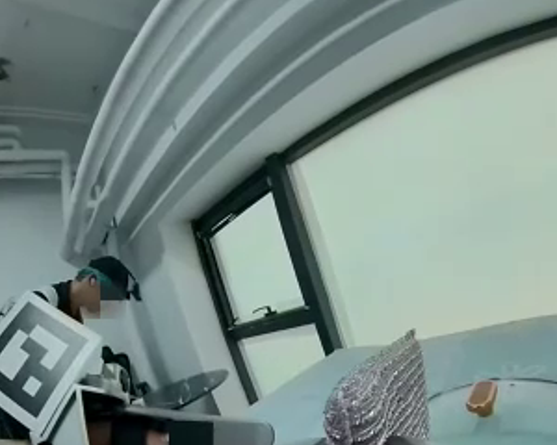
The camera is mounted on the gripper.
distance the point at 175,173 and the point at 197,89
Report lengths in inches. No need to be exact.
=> 28 in
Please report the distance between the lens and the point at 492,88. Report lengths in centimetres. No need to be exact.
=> 93 cm
